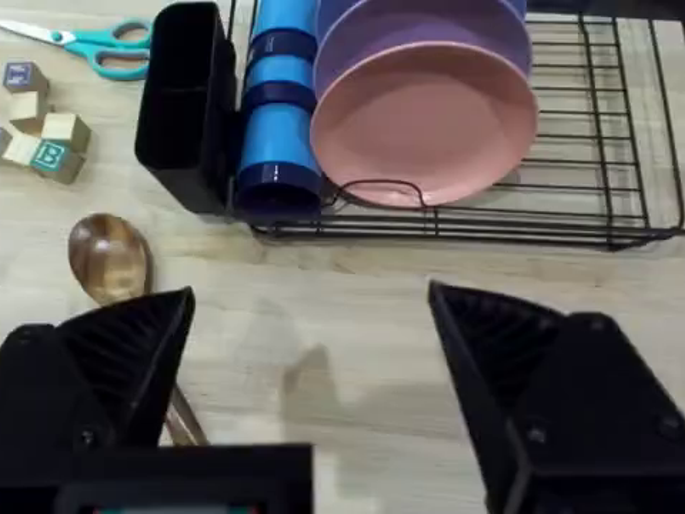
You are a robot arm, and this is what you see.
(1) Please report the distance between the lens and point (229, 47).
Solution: Roughly 459 millimeters.
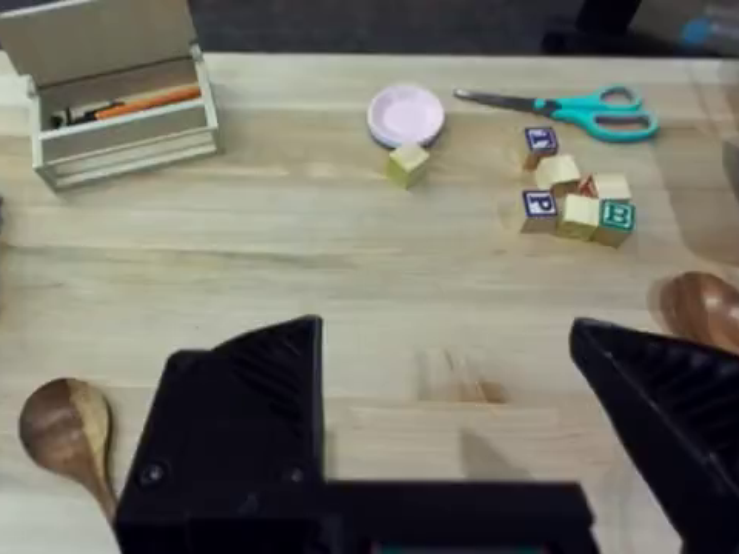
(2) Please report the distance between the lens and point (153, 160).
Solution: Roughly 579 millimeters.
